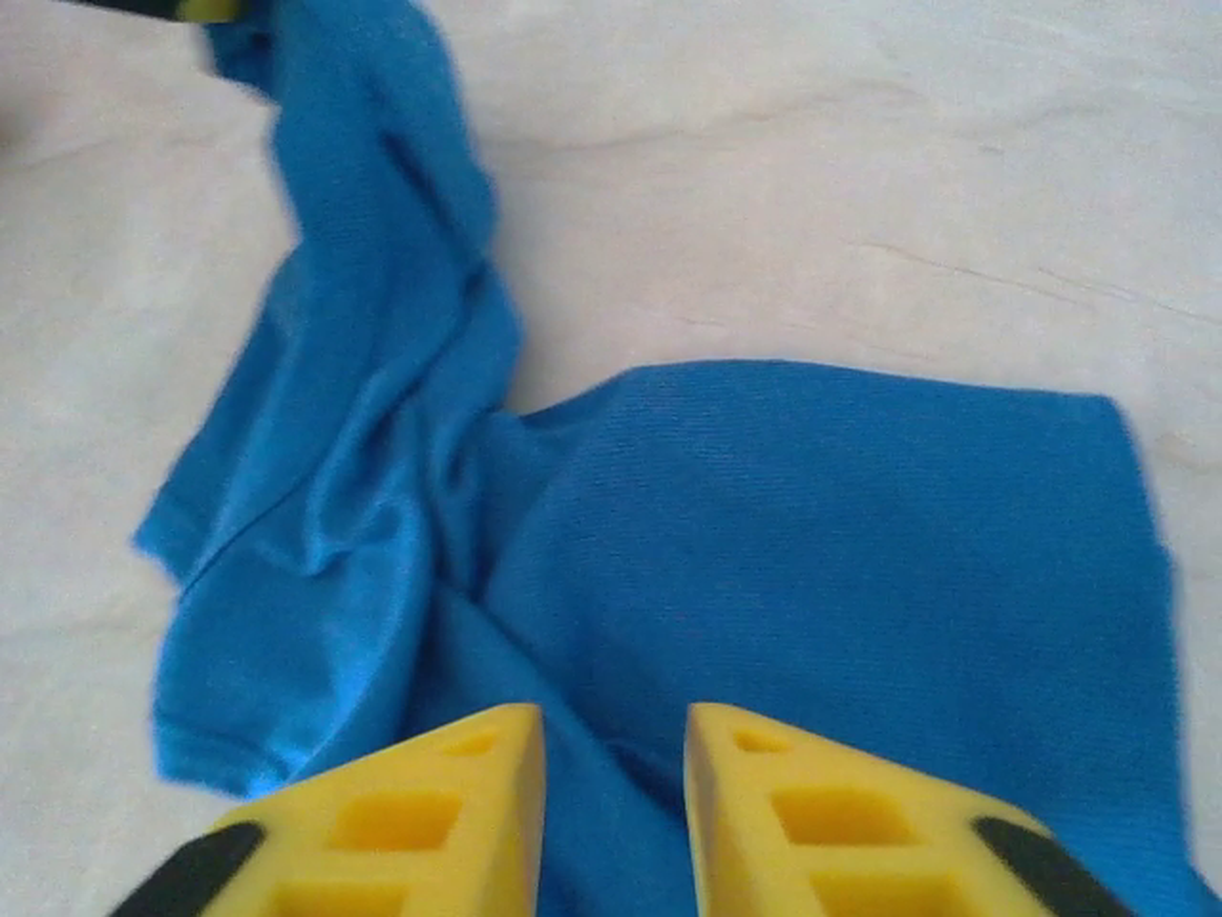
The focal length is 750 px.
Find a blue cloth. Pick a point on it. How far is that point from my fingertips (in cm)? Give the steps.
Where the fingertips would meet: pixel (614, 744), depth: about 9.3 cm
Blue cloth: pixel (919, 572), depth: about 18.7 cm
Forward = object depth - fingertip depth = 18.7 - 9.3 = 9.4 cm
Right of the fingertips: about 7.8 cm
Down from the fingertips: about -0.7 cm
Total distance = sqrt(forward^2 + right^2 + down^2) = sqrt(9.4^2 + 7.8^2 + (-0.7)^2) = 12.2 cm
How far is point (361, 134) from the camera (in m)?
0.238
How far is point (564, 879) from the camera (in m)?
0.190
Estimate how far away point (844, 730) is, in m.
0.185
